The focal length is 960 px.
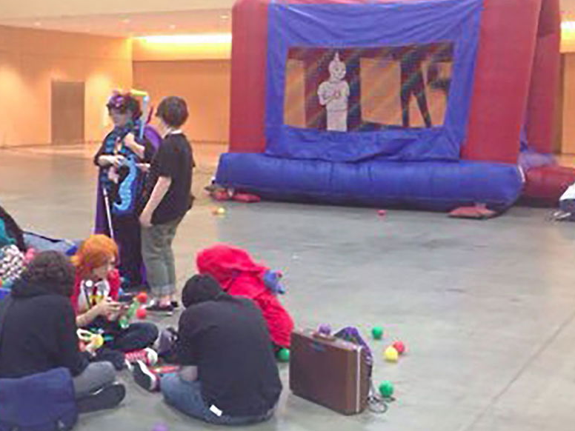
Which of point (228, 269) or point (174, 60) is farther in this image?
point (174, 60)

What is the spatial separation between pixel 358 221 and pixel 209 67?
61.7ft

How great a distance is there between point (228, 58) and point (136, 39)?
11.3 ft

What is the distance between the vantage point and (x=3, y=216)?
22.9 feet

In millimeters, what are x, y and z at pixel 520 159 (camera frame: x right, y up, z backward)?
(3311, 796, -13822)

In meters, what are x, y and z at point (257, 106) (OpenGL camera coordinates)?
(-0.44, 1.61, -14.15)

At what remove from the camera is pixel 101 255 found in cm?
527

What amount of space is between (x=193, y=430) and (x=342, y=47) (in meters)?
9.71

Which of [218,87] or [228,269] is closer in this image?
[228,269]

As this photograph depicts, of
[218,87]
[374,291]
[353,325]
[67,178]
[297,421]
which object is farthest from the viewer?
[218,87]

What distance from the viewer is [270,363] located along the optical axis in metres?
4.60

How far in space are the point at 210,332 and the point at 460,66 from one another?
9051mm

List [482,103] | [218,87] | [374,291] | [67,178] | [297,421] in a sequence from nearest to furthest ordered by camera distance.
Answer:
[297,421], [374,291], [482,103], [67,178], [218,87]

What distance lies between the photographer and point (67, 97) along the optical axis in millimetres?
28054

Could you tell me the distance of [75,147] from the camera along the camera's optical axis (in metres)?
26.7

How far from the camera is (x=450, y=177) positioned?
12.7m

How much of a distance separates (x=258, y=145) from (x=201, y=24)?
11.5 metres

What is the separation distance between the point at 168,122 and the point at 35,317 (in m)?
2.62

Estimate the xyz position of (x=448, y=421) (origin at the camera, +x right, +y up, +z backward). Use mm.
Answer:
(775, -990, -4665)

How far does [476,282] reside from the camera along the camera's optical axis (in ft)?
26.8

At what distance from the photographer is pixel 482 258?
9417mm

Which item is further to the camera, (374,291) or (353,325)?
(374,291)

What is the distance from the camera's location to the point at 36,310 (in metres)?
4.24
